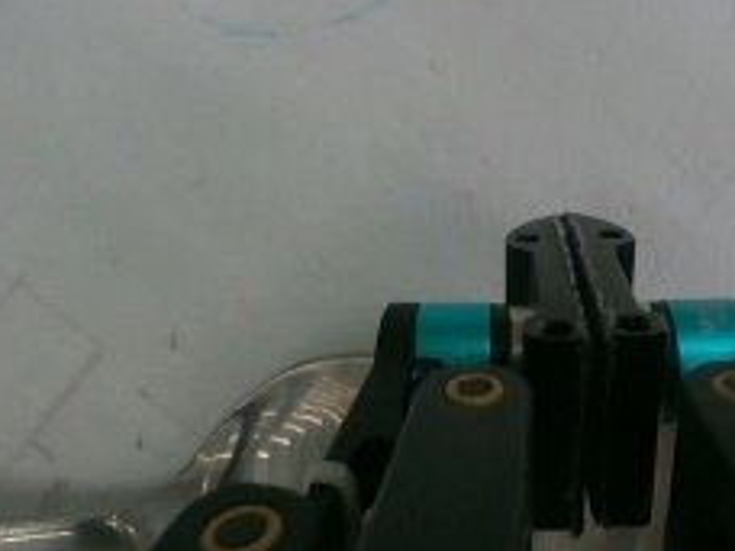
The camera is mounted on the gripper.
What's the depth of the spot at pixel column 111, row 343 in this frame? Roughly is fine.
Approximately 15 cm.
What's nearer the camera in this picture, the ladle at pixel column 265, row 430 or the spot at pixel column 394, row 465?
The spot at pixel column 394, row 465.
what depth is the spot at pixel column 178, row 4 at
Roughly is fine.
Approximately 14 cm.
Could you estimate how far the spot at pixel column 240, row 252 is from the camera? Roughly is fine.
Approximately 14 cm.
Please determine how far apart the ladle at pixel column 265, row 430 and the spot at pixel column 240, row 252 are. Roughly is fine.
Approximately 4 cm.
